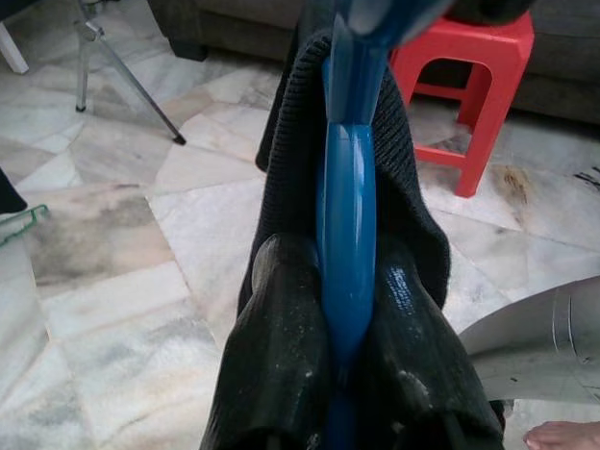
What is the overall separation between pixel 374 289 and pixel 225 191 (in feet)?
3.431

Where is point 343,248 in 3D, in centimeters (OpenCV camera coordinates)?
(0.7, 0.4, 6.4)

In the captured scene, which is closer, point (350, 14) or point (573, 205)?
point (350, 14)

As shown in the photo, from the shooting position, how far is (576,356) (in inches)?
11.84

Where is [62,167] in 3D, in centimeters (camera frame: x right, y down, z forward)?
(-69.4, -16.7, 112.7)

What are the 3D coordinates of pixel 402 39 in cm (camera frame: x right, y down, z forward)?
(1.7, -3.0, 6.2)

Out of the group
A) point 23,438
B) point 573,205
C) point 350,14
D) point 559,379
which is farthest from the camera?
point 573,205

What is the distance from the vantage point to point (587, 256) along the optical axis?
1.000m

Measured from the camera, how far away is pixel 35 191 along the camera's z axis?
1.070 metres

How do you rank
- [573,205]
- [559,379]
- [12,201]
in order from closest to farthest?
[559,379], [12,201], [573,205]

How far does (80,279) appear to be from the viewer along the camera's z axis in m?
0.914

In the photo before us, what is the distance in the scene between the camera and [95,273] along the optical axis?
0.923 meters

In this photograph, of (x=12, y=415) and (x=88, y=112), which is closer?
(x=12, y=415)

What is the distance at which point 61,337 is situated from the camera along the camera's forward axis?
0.831 metres

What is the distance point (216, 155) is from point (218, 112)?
0.685 ft

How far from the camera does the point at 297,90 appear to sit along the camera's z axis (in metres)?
0.089

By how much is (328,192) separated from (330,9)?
8.2cm

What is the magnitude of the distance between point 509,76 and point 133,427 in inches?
41.22

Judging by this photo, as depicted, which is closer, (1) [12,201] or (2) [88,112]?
(1) [12,201]

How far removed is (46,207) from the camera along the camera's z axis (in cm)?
103.9

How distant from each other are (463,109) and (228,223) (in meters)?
0.831

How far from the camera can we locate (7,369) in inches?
31.14
